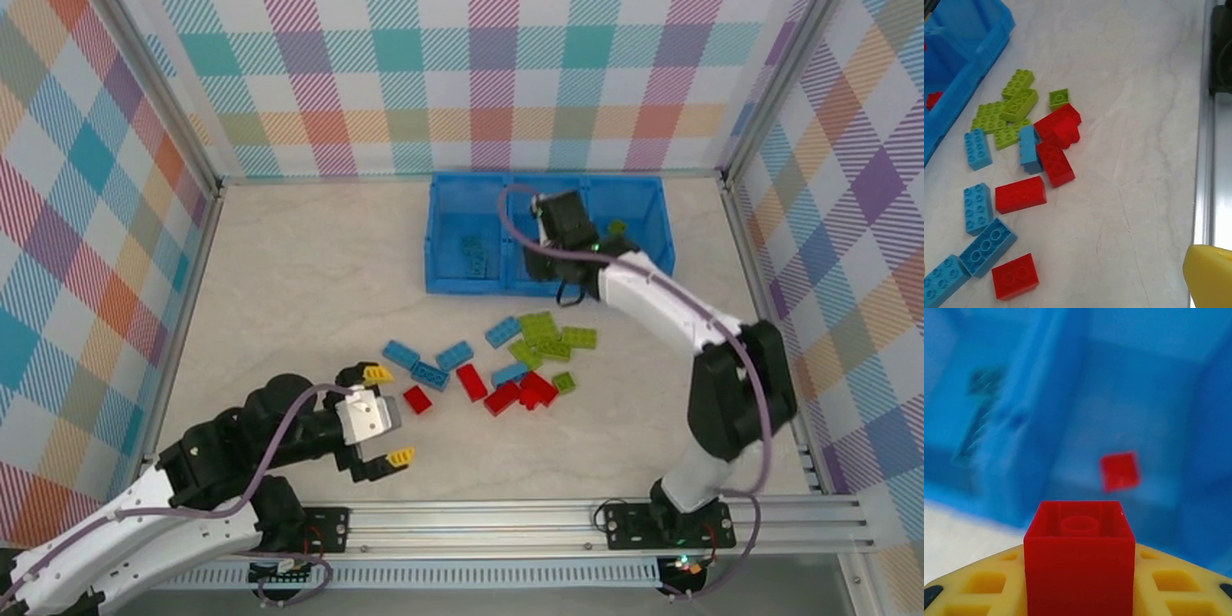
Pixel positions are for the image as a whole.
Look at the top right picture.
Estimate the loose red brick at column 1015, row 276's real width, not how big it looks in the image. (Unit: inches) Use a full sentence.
The loose red brick at column 1015, row 276 is roughly 1.9 inches across.
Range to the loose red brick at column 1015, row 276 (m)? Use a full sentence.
The distance between the lens and the loose red brick at column 1015, row 276 is 0.276 metres.
